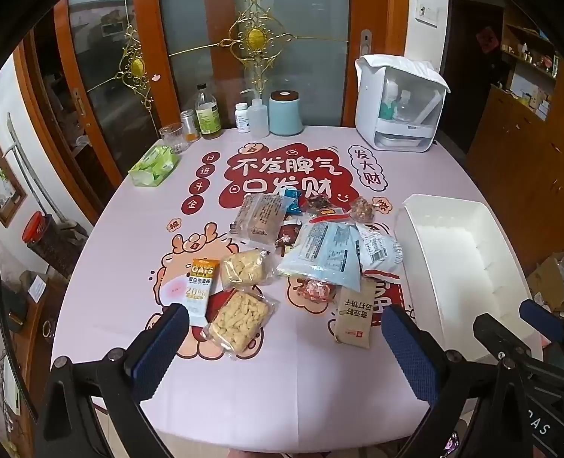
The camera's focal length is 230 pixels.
Locate the table and estimate the distance from the camera (millimetres).
(x=284, y=380), 273 millimeters
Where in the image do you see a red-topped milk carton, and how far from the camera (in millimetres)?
Not in the image.
Looking at this photo, what's the depth of the white appliance? Use millimetres. Just the number.
537
Locate a green tissue pack and estimate the distance from the camera (millimetres).
(x=155, y=166), 571 millimeters
